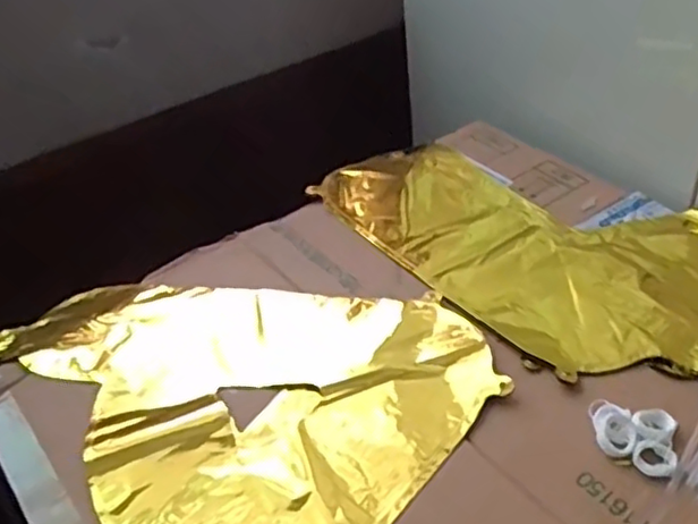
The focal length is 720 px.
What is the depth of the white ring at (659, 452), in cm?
46.0
